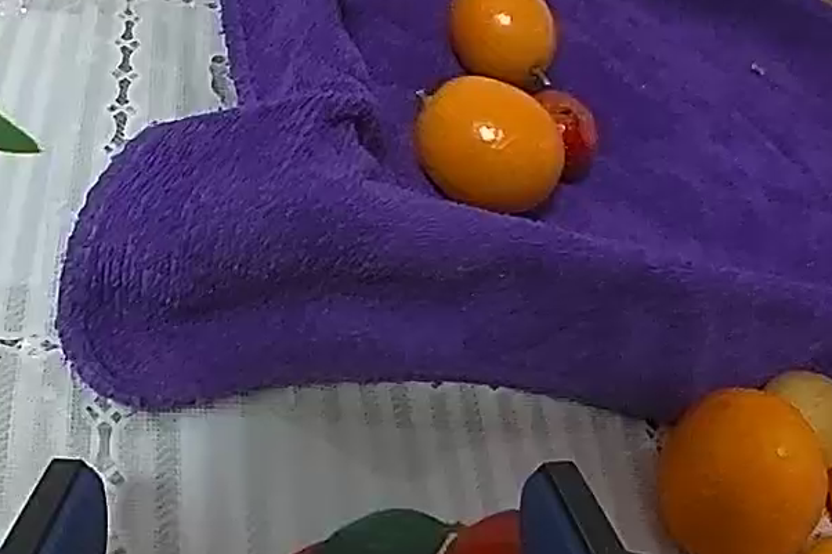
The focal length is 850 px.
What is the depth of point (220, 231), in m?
0.14
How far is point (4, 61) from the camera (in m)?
0.20
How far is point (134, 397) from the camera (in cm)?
14.6
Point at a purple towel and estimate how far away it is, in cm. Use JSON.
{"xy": [277, 239], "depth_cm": 14.4}
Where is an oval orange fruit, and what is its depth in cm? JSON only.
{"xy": [738, 463], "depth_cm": 14.8}
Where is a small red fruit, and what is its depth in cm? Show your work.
Pixel: (577, 120)
Edges: (560, 89), (586, 170)
Size in the image = √((586 − 560)² + (170 − 89)²) = 85 px
True size ≈ 2.3 cm
Depth = focal length × true size / size in the image = 850 × 2.3 / 85 = 23.0 cm
